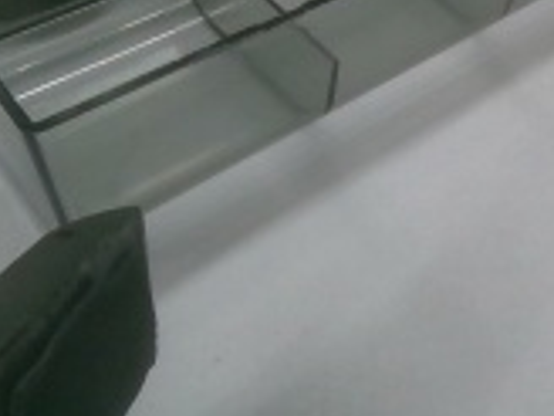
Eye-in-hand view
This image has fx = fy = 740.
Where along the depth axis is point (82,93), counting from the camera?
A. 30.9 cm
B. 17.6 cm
B
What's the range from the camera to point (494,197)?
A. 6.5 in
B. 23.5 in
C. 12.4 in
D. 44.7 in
A
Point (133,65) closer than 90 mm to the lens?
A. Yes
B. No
B
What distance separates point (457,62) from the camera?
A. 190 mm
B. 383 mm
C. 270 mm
A
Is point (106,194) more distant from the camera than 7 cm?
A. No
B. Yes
B
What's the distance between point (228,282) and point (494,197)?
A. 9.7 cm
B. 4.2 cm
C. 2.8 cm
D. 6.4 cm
D
